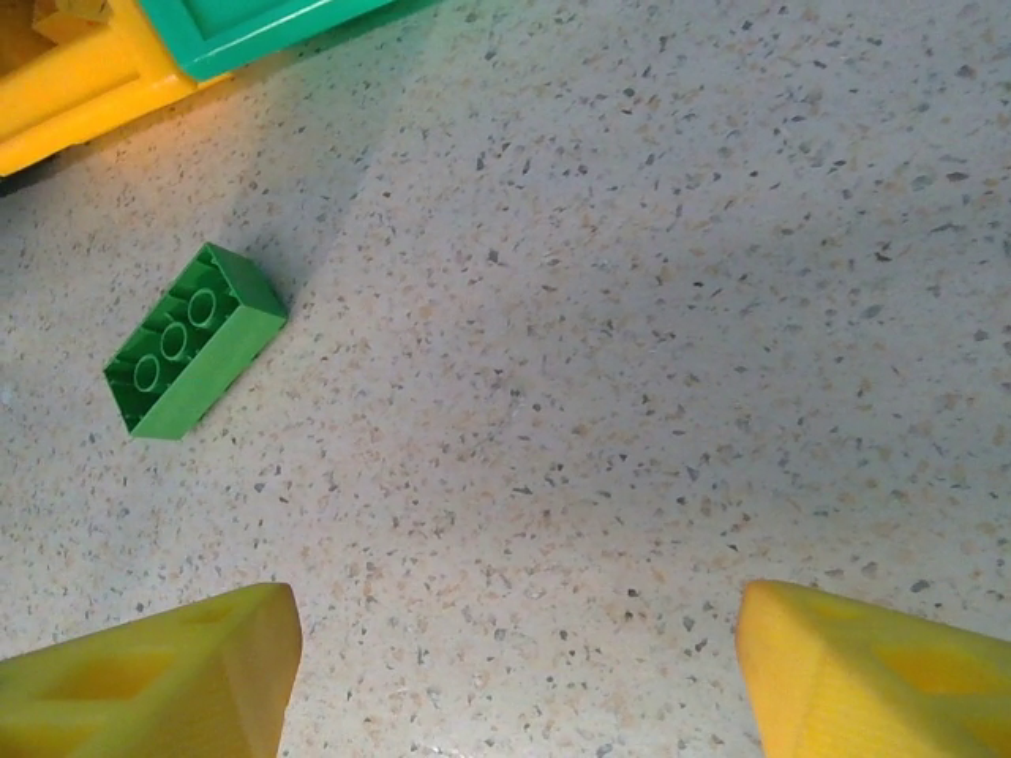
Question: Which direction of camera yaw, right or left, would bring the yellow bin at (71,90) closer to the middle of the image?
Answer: Left.

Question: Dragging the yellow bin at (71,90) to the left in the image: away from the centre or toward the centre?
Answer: Away from the centre.

